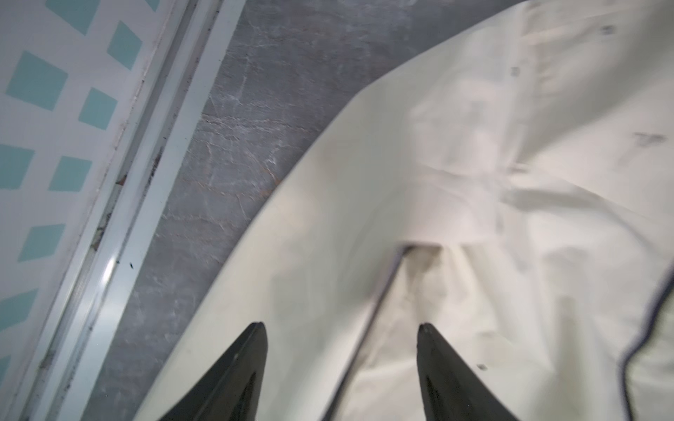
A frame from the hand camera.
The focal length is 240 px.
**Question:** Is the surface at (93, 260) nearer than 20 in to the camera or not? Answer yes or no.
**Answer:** yes

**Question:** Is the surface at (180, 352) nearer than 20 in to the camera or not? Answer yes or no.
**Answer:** yes

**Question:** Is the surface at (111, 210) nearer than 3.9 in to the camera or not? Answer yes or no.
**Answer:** no

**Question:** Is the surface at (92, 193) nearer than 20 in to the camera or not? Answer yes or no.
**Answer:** yes

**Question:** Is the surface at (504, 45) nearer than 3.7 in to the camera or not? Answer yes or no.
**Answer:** no

